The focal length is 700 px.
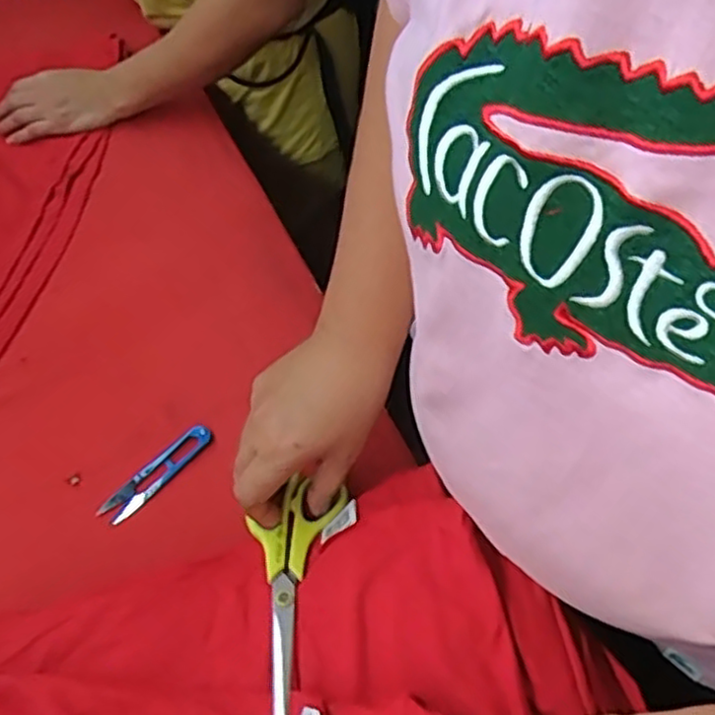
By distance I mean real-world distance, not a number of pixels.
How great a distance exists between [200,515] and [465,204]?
1.316 ft

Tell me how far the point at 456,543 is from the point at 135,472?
0.271 m

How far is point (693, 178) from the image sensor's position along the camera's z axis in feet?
0.609

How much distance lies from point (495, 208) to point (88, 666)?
0.390 metres

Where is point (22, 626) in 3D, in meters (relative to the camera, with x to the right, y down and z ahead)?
(-0.226, 0.181, 0.474)

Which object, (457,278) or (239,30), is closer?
(457,278)

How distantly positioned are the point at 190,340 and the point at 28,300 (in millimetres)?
170

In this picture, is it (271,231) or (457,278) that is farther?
(271,231)

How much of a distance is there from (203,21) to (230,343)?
12.84 inches

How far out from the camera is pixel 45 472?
570 mm

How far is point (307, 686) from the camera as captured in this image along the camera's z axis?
43.3cm

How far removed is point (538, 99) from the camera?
0.660ft

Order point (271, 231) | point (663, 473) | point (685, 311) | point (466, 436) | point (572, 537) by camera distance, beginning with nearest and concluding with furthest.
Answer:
point (685, 311), point (663, 473), point (572, 537), point (466, 436), point (271, 231)

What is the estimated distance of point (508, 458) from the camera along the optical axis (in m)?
0.332

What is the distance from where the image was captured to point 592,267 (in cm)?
21.7

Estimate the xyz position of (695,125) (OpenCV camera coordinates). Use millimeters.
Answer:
(86, -59, 178)

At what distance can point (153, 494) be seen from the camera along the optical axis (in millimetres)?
562

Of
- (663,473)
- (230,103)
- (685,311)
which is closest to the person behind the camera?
(685,311)

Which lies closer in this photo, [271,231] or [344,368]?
[344,368]

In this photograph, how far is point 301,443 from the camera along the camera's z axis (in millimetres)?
444

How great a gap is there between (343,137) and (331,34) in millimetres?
147

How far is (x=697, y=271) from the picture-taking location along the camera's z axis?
0.646 feet

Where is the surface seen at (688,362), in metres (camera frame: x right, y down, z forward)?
(0.098, 0.001, 0.208)
